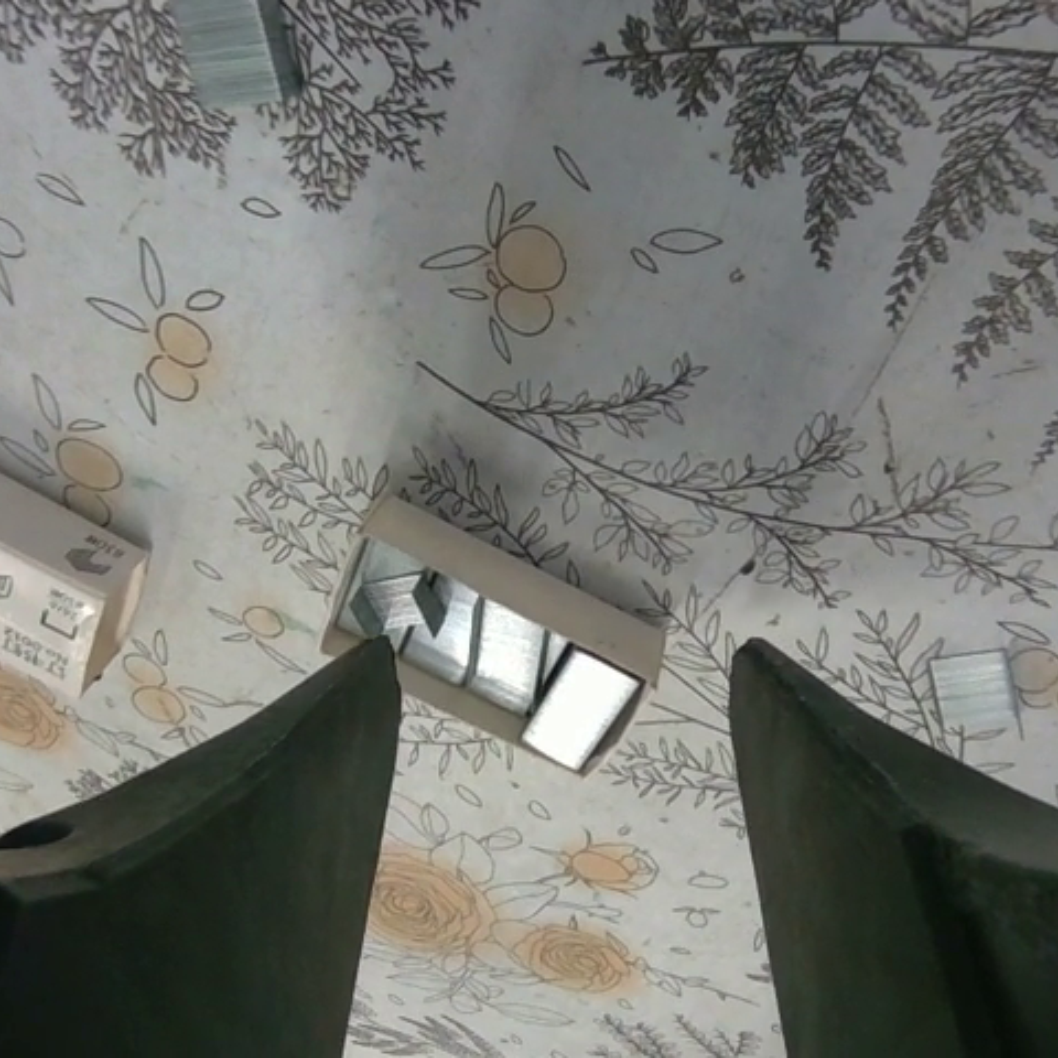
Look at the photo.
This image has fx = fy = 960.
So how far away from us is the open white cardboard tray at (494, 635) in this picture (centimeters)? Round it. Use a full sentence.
The camera sees the open white cardboard tray at (494, 635) at a depth of 17 centimeters.
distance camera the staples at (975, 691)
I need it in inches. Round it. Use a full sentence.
The camera is separated from the staples at (975, 691) by 6 inches.
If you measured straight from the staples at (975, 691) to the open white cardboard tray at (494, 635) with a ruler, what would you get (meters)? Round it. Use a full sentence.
The direct distance between the staples at (975, 691) and the open white cardboard tray at (494, 635) works out to 0.08 meters.
